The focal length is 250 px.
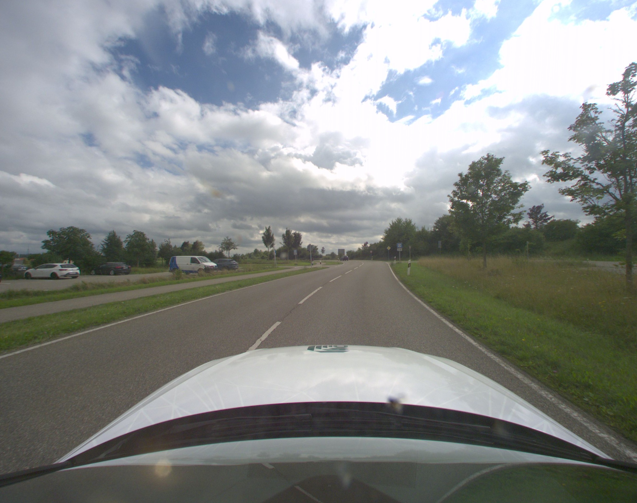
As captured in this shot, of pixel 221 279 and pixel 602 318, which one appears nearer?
pixel 602 318

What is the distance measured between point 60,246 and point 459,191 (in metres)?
39.7

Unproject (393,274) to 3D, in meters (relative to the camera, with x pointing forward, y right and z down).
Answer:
(16.99, 5.18, 1.56)

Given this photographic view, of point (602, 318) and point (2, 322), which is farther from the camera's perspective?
point (2, 322)

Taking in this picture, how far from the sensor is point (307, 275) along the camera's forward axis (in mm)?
18220

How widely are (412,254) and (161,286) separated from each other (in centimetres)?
4588

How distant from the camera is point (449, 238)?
44489mm

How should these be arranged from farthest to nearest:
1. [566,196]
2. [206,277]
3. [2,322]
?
[206,277] > [566,196] > [2,322]

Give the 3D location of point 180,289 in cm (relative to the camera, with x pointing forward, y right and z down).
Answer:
(1318, -720, 198)

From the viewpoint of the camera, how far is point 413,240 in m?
50.8

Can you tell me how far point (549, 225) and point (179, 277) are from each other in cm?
5005

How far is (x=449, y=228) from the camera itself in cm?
2266

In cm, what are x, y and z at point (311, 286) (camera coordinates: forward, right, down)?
(1127, -31, 160)

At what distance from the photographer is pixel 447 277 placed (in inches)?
568

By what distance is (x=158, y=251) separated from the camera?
43.0 meters

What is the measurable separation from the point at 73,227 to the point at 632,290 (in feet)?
141

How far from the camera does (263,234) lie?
2026 inches

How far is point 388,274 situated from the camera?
16510 millimetres

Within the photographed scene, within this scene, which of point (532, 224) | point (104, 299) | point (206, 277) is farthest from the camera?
point (532, 224)

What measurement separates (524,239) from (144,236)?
2011 inches

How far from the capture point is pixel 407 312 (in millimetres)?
6235

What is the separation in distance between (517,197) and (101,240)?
51161 mm

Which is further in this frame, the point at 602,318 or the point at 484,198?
the point at 484,198
